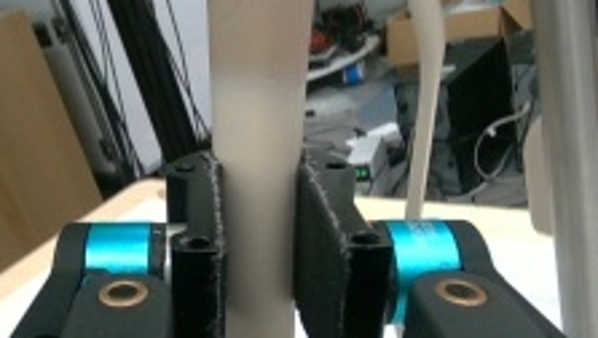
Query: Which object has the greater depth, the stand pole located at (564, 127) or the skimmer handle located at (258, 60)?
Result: stand pole
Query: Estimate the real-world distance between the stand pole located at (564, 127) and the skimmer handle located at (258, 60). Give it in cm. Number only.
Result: 16.8
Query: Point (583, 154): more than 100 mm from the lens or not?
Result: Yep
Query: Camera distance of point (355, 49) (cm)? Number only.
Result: 309.1
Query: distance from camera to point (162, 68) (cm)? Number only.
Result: 147.1
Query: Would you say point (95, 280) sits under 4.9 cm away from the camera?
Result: Nope
